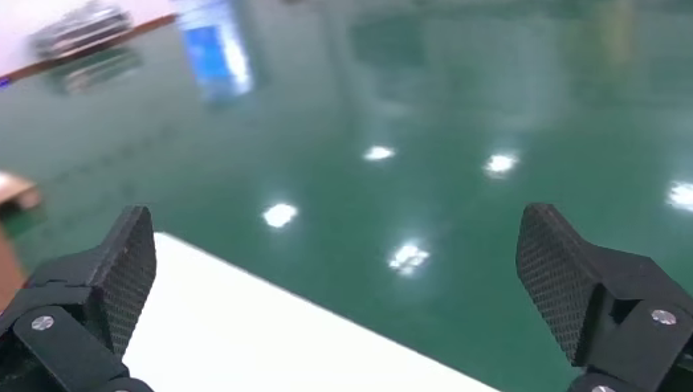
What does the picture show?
A blurry view between two black gripper fingers of a white flat surface and a glossy green one reflecting bright lights.
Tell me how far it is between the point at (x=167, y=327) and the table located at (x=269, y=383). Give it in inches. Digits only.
7.4
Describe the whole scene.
Two black gripper fingers reach in from the lower corners, with a plain white surface between them. Beyond it is a shiny green surface with several bright light reflections. Blurry objects, including something blue and white, are near the top left, and something brown is at the left edge.
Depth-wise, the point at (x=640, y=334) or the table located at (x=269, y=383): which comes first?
point at (x=640, y=334)
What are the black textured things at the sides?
They are the fingers of a gripper.
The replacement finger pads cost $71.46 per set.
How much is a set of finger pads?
$71.46
